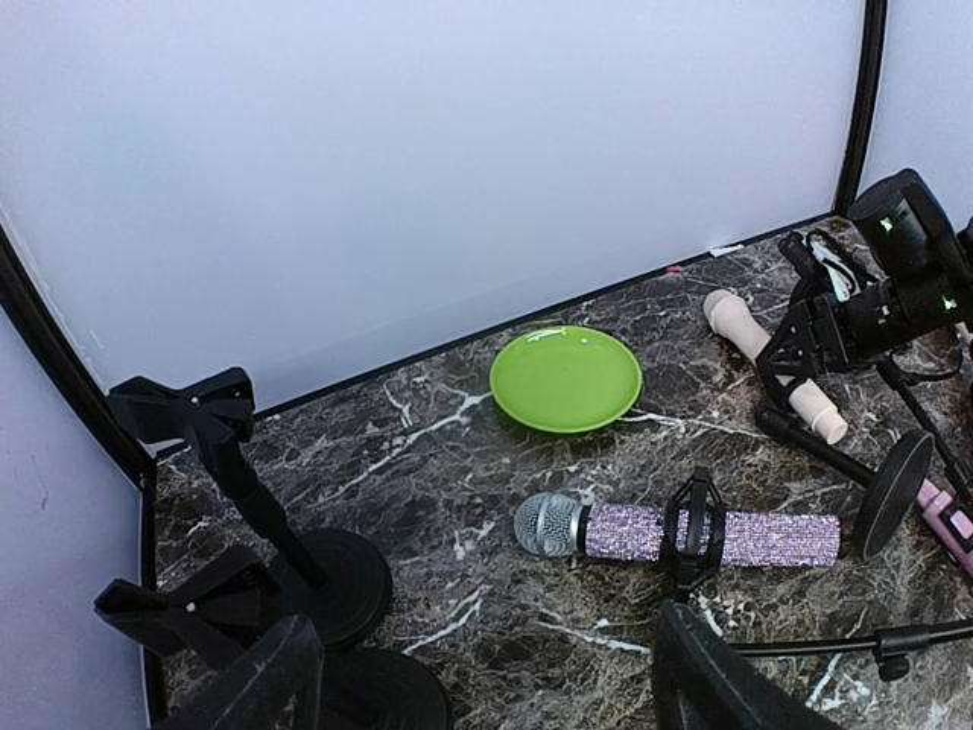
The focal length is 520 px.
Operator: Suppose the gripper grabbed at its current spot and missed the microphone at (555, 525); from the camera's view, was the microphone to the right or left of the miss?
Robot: right
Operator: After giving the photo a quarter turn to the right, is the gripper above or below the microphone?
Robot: above
